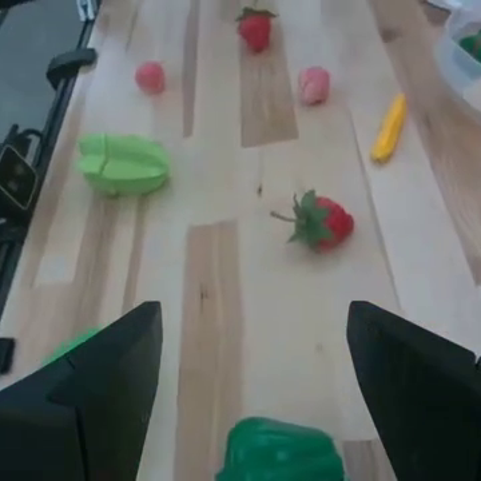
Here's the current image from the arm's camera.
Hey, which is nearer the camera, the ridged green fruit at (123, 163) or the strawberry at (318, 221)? the strawberry
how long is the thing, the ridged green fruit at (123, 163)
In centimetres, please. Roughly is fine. I make the ridged green fruit at (123, 163) about 7 centimetres.
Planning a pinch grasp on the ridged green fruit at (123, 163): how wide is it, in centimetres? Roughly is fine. Just about 5 centimetres.
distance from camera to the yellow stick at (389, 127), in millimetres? 320 millimetres or so.
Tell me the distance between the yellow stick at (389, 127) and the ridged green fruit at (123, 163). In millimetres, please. 202 millimetres or so.
